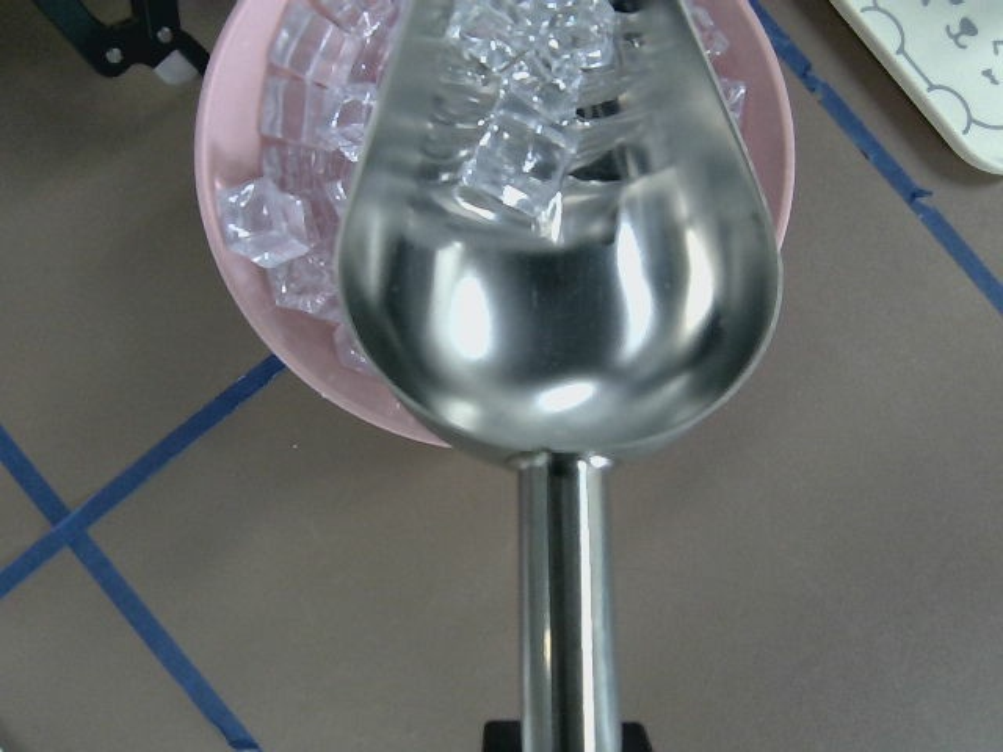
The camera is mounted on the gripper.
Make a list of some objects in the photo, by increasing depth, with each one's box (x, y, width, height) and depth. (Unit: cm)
1. clear plastic ice cube: [218, 177, 100, 91], 23.6 cm
2. pink bowl: [194, 0, 601, 445], 25.2 cm
3. clear plastic ice cube: [266, 246, 77, 77], 25.7 cm
4. clear plastic ice cube: [685, 0, 44, 60], 25.9 cm
5. clear plastic ice cube: [719, 77, 29, 50], 26.1 cm
6. clear plastic ice cube: [270, 0, 92, 86], 26.2 cm
7. clear plastic ice cube: [260, 75, 66, 71], 26.6 cm
8. clear plastic ice cube: [317, 85, 59, 78], 26.9 cm
9. clear plastic ice cube: [334, 324, 42, 50], 27.0 cm
10. clear plastic ice cube: [262, 141, 91, 53], 27.1 cm
11. clear plastic ice cube: [321, 172, 30, 47], 27.2 cm
12. clear plastic ice cube: [348, 17, 48, 68], 27.6 cm
13. white tray: [831, 0, 172, 174], 35.1 cm

